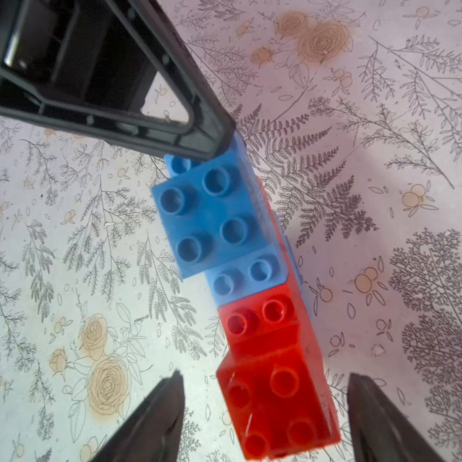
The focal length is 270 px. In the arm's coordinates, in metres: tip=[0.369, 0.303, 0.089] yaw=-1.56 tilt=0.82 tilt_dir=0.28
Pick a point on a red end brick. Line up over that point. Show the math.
Red end brick: at (274, 406)
Spot straight below the gripper: (277, 398)
Gap right in the picture ≈ 0.000 m
Gap up in the picture ≈ -0.001 m
Picture right, in the arm's axes = (cos(yaw), sin(yaw)) = (cos(-1.56), sin(-1.56)) = (0.011, -1.000)
Picture up, in the arm's axes = (-sin(yaw), cos(yaw)) = (1.000, 0.011)
Move = gap right · picture right + gap up · picture up = 0.000 · (0.011, -1.000) + (-0.001) · (1.000, 0.011) = (-0.001, 0.000) m
New position = tip + move = (0.369, 0.303) + (-0.001, 0.000) = (0.368, 0.303) m
Length of the move = √((-0.001)² + 0.000²) = 0.001 m
Lined up already (within 0.02 m)? 0.001 < 0.02, so yes
